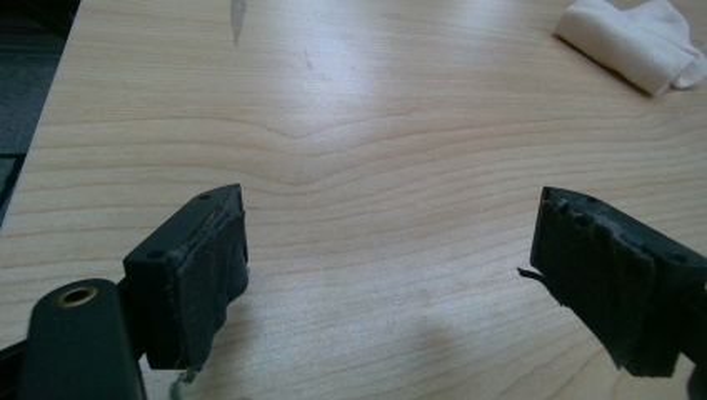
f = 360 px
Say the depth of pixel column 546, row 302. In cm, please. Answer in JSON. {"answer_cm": 12.7}
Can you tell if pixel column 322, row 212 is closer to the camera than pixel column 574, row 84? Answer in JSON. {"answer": true}
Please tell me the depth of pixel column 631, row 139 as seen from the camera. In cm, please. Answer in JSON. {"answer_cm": 20.3}
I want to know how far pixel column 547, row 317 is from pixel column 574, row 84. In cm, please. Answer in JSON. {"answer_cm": 17.0}
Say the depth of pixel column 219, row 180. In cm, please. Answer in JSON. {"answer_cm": 12.9}
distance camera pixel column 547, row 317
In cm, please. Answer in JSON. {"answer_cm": 12.4}
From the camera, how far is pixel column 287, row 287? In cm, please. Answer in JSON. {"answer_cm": 11.2}
